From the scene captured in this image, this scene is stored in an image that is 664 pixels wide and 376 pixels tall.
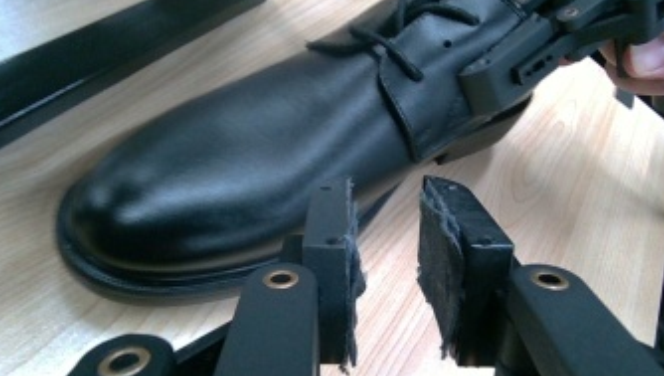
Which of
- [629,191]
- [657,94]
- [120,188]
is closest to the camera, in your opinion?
[120,188]

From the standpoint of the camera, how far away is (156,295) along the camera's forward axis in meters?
0.168

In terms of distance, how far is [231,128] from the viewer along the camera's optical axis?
171mm

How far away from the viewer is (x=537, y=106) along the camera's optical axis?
1.215 feet

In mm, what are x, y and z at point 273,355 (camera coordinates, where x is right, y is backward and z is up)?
(-8, -56, -22)

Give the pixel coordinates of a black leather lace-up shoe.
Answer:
(251,168)

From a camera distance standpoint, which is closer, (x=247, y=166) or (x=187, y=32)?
(x=247, y=166)

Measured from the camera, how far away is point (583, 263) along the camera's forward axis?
0.285m

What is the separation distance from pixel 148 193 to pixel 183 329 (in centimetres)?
5.8

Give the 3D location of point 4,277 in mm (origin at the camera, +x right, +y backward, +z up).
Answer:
(-122, -161, -33)

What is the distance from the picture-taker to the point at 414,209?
254 mm

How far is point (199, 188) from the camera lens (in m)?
0.160

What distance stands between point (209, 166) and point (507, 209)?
20.6cm

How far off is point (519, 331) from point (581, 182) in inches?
12.51

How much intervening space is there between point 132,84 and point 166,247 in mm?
112

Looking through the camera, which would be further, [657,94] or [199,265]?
[657,94]

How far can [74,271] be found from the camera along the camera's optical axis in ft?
0.550

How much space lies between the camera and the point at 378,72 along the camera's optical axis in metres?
0.179
